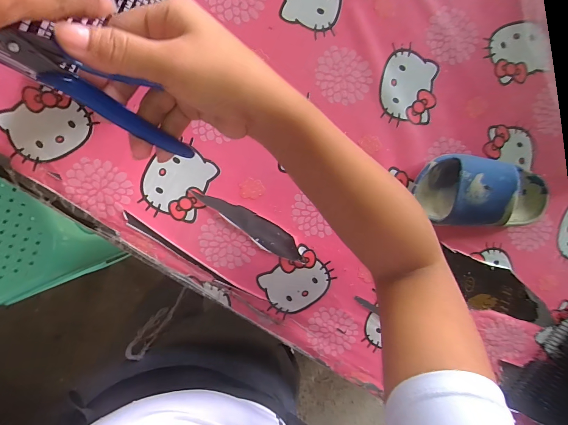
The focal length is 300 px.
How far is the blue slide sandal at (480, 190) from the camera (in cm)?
35.7
